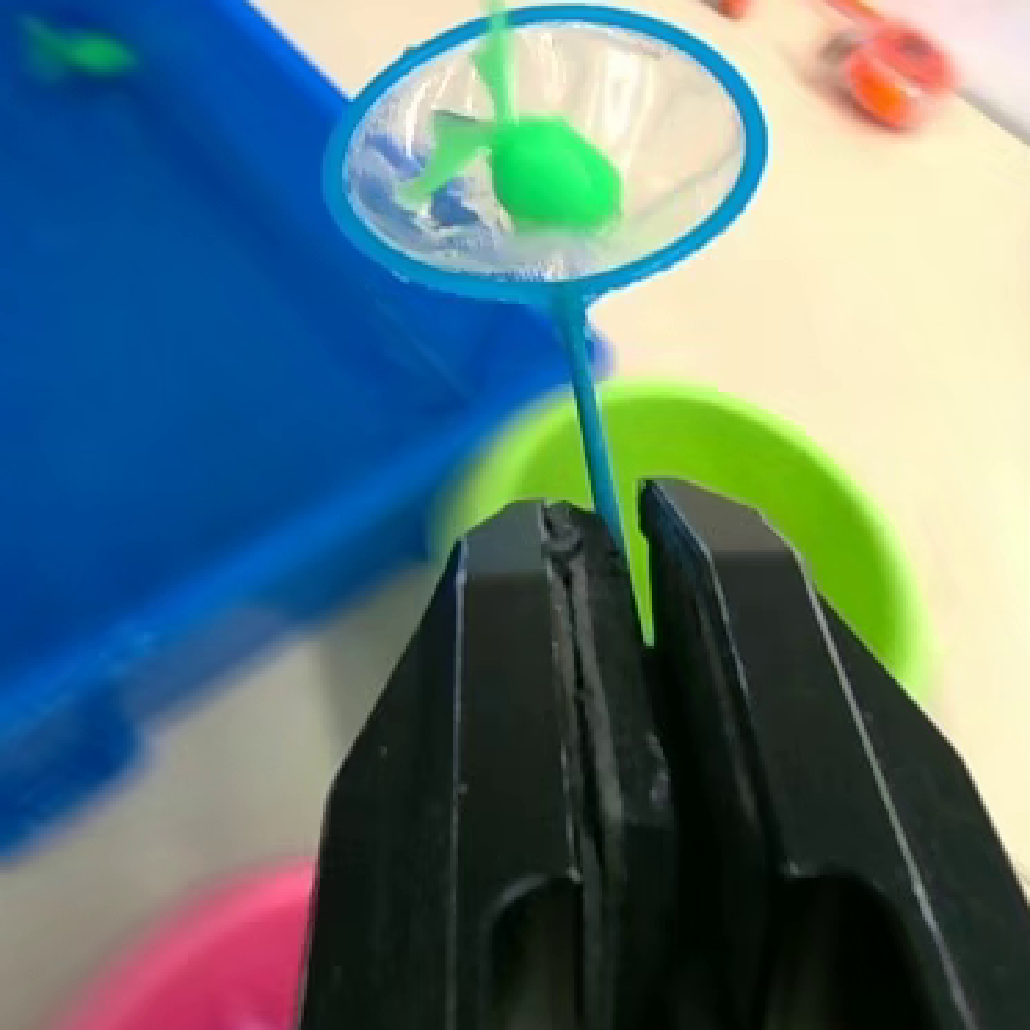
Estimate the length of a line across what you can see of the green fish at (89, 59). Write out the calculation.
True size ≈ 3.7 cm
Edge pixels: (29, 45), (131, 69)
Apparent size = √((131 − 29)² + (69 − 45)²) = 105 px
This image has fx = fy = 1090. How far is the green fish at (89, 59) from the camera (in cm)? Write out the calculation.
Distance from the camera = focal length × true size / apparent size = 1090 × 3.7 / 105 = 38.4 cm
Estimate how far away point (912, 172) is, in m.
0.569
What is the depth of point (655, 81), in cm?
18.6
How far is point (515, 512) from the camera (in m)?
0.085
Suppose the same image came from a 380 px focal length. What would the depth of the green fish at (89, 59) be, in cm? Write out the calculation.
Distance from the camera = focal length × true size / apparent size = 380 × 3.7 / 105 = 13.4 cm
